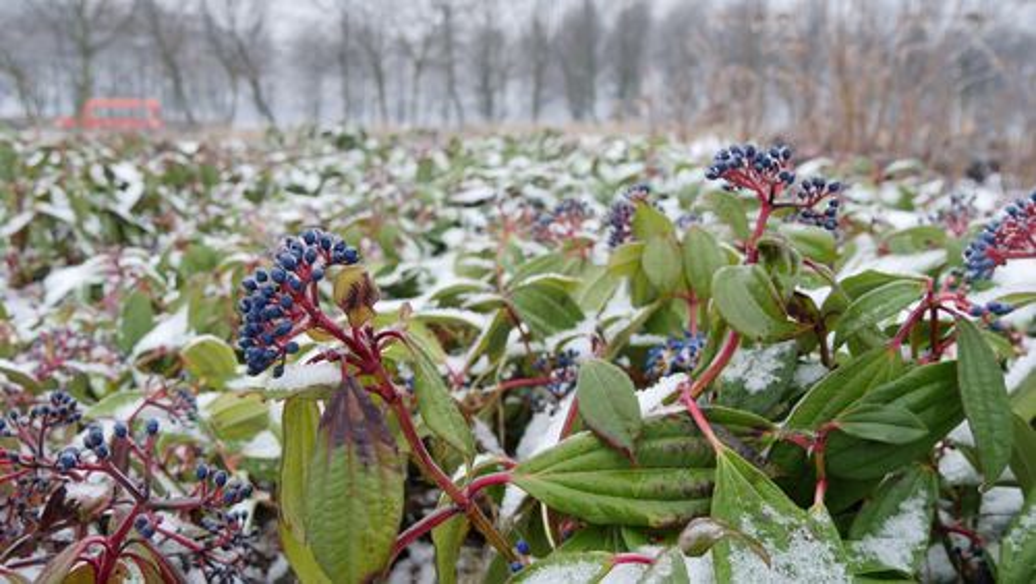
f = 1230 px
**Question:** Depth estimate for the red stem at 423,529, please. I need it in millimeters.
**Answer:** 634 mm.

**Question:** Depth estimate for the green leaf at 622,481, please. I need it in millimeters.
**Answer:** 656 mm.

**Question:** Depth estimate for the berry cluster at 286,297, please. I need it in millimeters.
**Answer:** 605 mm.

